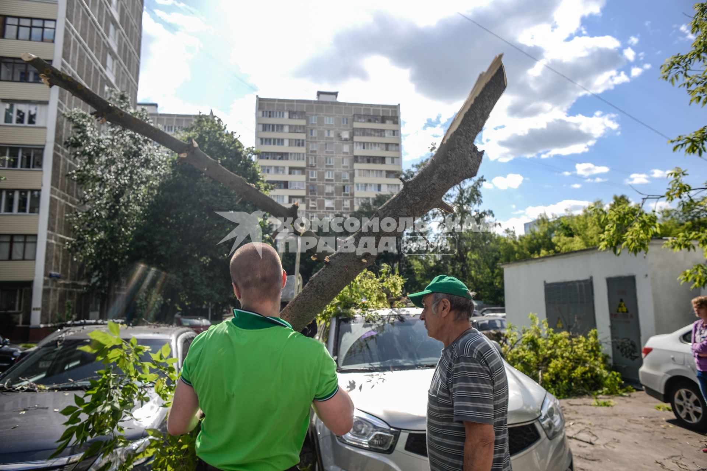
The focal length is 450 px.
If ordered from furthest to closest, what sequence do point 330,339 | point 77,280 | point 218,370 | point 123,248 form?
point 77,280 → point 123,248 → point 330,339 → point 218,370

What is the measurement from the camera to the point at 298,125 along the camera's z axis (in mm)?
64812

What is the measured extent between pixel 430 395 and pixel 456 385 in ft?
0.84

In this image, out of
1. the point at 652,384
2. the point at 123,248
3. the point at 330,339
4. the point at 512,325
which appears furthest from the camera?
the point at 123,248

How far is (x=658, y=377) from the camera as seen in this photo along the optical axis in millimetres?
6922

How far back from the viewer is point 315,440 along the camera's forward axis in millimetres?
3781

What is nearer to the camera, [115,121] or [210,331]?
[210,331]

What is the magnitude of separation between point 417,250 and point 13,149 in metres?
27.2

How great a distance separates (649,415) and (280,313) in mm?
7305

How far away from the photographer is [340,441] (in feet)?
10.9

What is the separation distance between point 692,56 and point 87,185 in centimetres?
2991

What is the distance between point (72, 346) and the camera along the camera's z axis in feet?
16.1

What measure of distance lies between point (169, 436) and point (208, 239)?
73.4 ft

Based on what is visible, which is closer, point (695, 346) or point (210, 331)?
point (210, 331)

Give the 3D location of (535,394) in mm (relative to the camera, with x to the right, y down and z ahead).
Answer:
(1499, 1308, 3676)

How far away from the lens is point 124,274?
2664 cm

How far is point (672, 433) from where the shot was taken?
6.25m

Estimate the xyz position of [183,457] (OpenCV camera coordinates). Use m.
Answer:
(-0.97, 1.27, 2.54)

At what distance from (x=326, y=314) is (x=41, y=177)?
101 ft

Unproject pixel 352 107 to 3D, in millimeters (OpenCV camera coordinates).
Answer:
(-136, -18873, 66062)

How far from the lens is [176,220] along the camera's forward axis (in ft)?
78.8

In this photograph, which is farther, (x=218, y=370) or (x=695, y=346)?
(x=695, y=346)

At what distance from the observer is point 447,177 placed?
2783 mm
